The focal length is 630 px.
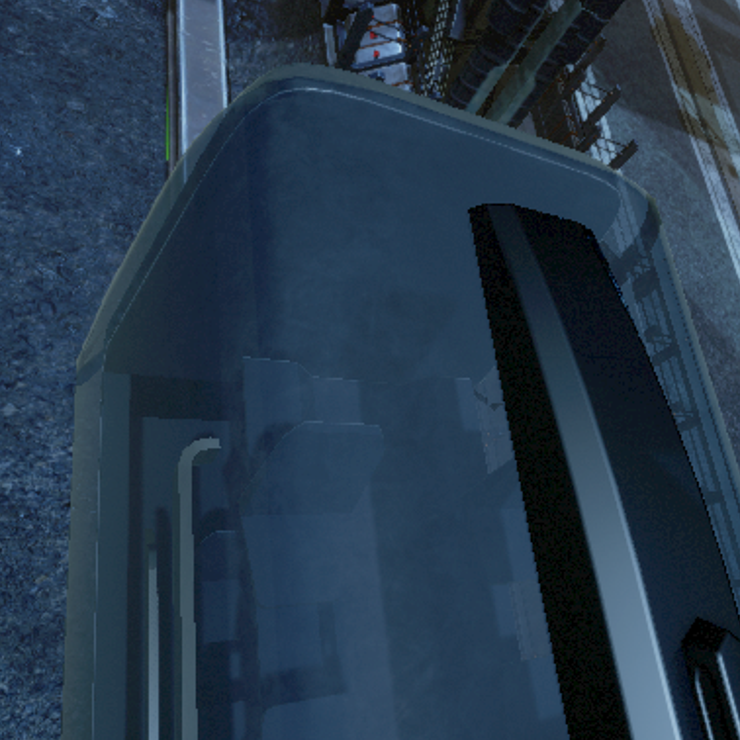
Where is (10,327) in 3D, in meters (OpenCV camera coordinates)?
(-3.94, -0.39, 7.70)

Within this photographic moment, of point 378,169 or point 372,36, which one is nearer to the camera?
point 378,169

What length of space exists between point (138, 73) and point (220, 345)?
7.44 metres

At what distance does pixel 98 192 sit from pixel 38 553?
4669 millimetres

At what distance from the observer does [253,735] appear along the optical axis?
159 inches

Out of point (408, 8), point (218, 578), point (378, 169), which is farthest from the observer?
point (408, 8)

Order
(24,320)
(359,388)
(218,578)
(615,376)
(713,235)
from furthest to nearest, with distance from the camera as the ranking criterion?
(713,235), (24,320), (218,578), (359,388), (615,376)

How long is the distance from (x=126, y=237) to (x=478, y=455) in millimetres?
6520

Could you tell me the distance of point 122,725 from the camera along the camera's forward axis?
3.52 m

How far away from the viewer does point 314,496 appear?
9.34 feet

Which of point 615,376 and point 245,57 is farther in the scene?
point 245,57

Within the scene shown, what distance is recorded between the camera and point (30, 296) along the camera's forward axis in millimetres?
7944

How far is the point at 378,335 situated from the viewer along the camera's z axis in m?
4.31

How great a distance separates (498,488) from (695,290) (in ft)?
34.7

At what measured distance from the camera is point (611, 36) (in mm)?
14695

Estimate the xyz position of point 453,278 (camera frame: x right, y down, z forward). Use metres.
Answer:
(0.52, -0.52, 3.77)

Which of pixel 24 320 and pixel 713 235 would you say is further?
pixel 713 235

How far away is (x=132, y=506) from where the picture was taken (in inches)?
189

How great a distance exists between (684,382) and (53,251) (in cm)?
962

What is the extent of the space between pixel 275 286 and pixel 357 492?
1.38 m

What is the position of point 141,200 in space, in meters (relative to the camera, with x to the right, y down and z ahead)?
(-2.94, -2.16, 9.12)

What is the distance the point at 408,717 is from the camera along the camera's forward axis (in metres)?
3.16

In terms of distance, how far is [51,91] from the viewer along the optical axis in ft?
30.7
